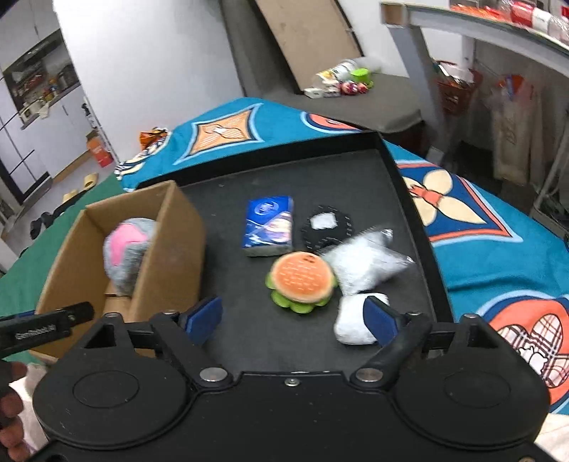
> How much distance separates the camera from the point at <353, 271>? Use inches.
Roughly 8.4 in.
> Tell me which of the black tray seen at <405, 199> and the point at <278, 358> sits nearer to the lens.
The point at <278, 358>.
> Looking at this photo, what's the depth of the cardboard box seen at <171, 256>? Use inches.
Roughly 8.2 in.
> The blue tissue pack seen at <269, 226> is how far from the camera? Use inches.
Roughly 10.9 in.
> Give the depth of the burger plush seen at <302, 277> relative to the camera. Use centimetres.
Roughly 22.2 cm.
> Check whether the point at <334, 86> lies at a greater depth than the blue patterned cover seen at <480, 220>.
Yes.
